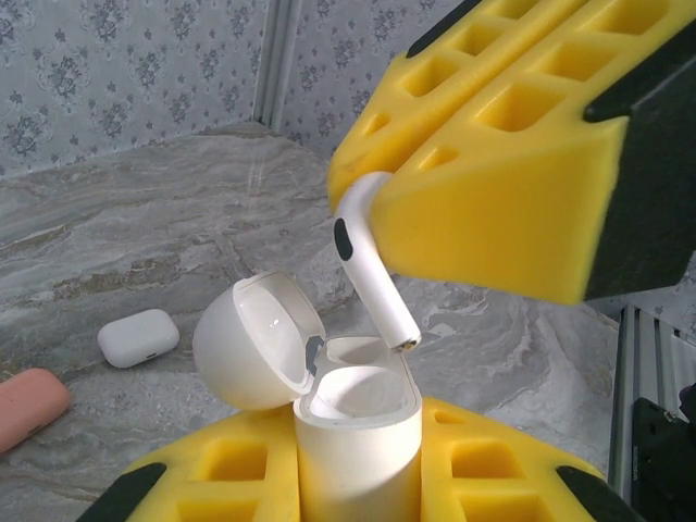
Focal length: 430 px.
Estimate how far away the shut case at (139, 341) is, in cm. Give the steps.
Actual span ≈ 4.3 cm
Opposite edges: (129, 315), (147, 360)
Span in pixels = √((147 - 129)² + (360 - 315)²) = 48 px
Distance from the camera = focal length · actual span / span in pixels = 430 · 4.3 / 48 = 38.5 cm
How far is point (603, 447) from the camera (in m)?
0.427
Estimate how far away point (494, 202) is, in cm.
5.8
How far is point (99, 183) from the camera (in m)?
0.531
